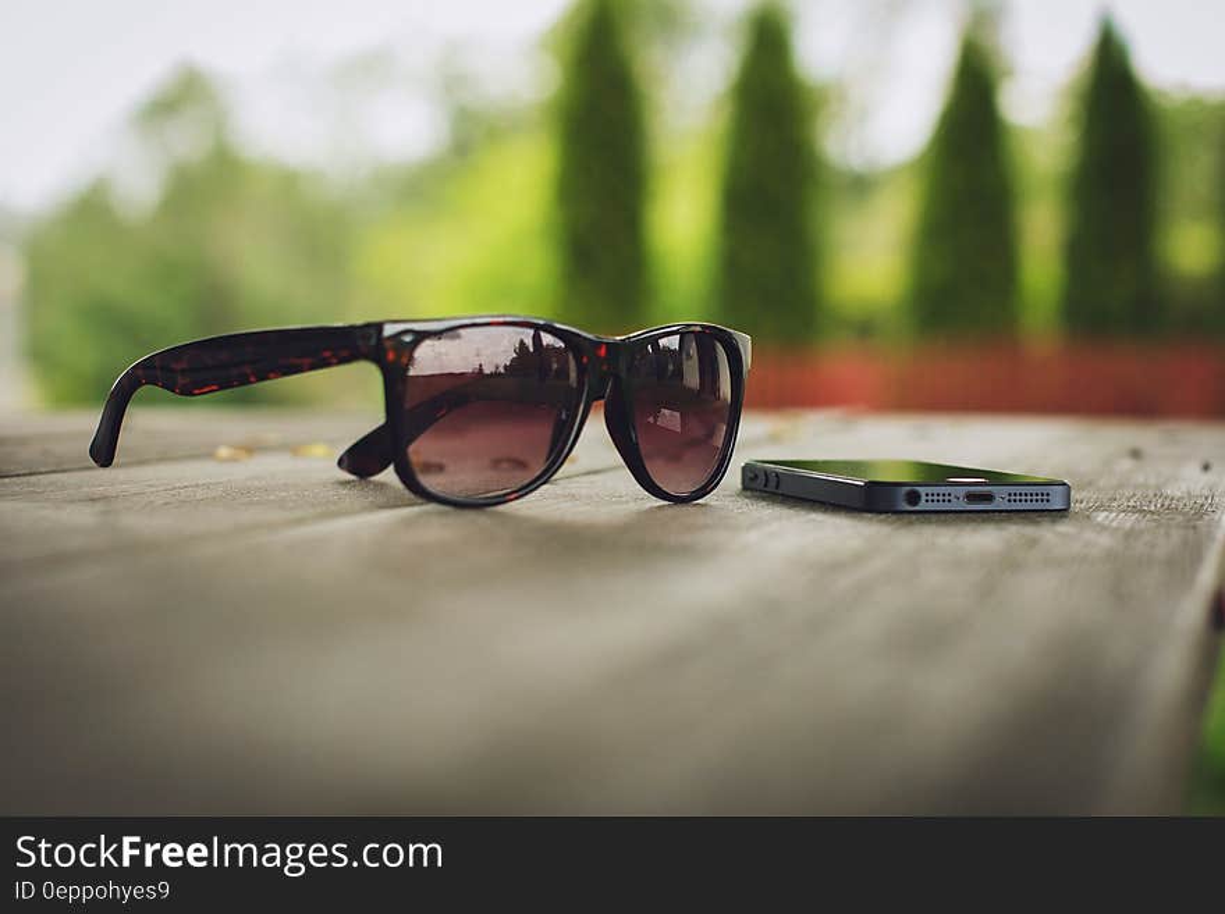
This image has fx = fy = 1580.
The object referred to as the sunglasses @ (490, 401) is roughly 17 centimetres long.
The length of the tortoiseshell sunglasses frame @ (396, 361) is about 17 centimetres.
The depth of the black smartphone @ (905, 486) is 41 centimetres.
